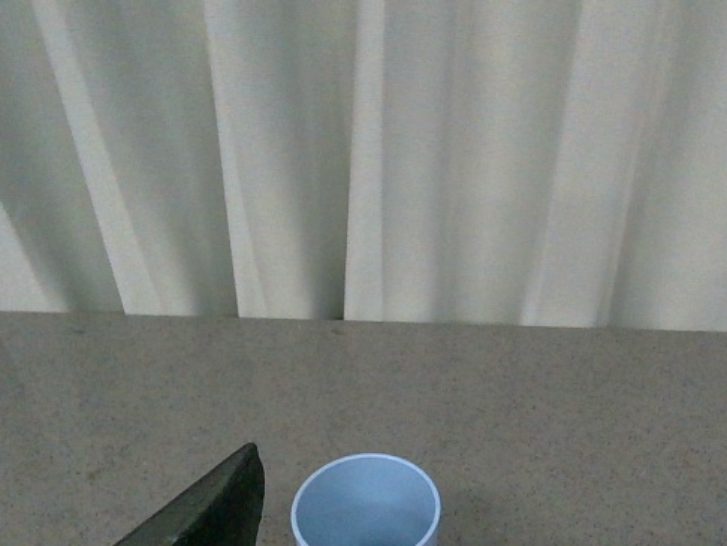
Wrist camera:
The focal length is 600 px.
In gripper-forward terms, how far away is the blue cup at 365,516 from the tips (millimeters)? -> ~185mm
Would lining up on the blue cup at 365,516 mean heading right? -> no
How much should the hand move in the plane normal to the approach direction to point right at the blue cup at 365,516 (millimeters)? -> left by 60mm, down by 207mm
